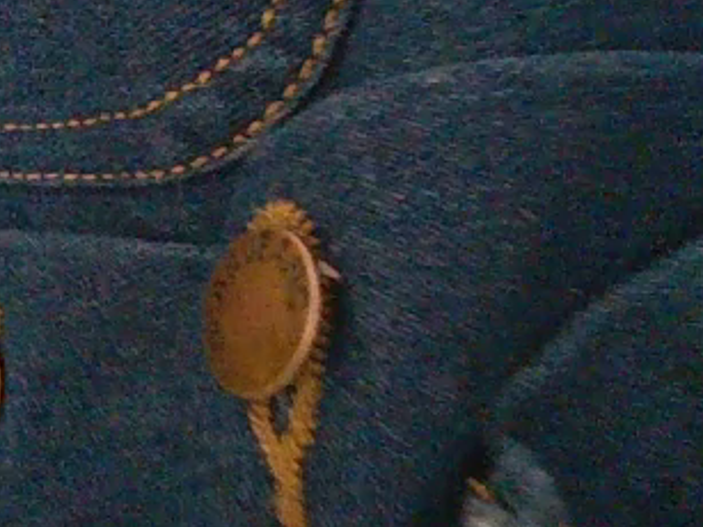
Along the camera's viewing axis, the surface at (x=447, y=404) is 10 cm out.
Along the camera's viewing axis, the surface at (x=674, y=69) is 10 cm out.
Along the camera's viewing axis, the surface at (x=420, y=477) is 10 cm out.
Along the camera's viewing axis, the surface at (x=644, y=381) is 10 cm out.
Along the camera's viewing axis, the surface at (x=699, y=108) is 10 cm out.
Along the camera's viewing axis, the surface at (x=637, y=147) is 10 cm out.
